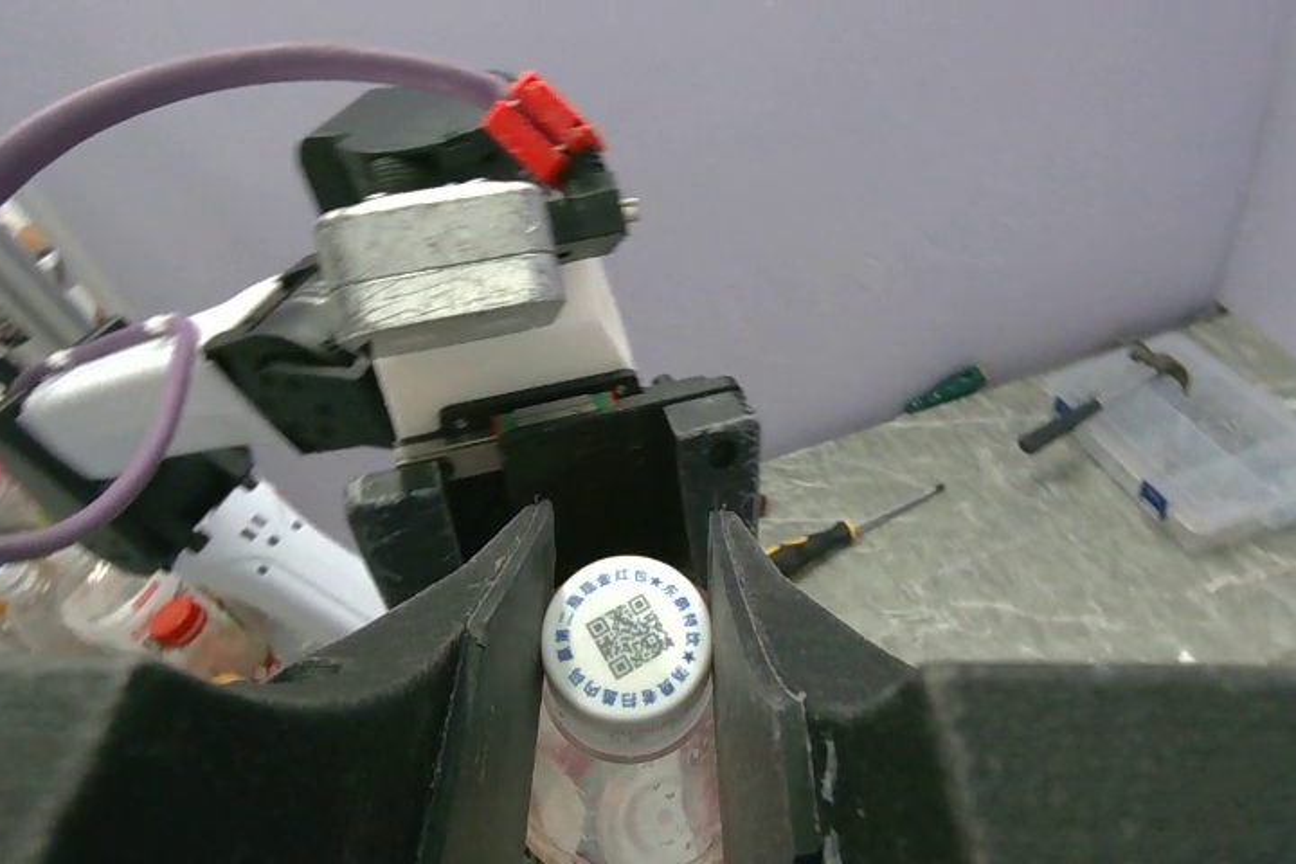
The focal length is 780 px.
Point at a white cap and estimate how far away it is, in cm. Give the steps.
Position in the image: (629, 620)
Edges: (627, 557), (627, 760)
Apparent size = 760 − 557 = 203 px
True size ≈ 3.2 cm
Distance from the camera = focal length × true size ÷ apparent size = 780 × 3.2 ÷ 203 = 12.3 cm
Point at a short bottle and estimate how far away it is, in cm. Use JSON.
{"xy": [623, 774], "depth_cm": 12.8}
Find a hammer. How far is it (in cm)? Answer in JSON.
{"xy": [1053, 431], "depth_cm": 66.7}
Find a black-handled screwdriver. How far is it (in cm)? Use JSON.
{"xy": [803, 549], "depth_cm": 69.3}
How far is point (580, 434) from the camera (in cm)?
18.2
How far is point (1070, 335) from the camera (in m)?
0.816
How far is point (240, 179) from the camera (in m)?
0.595
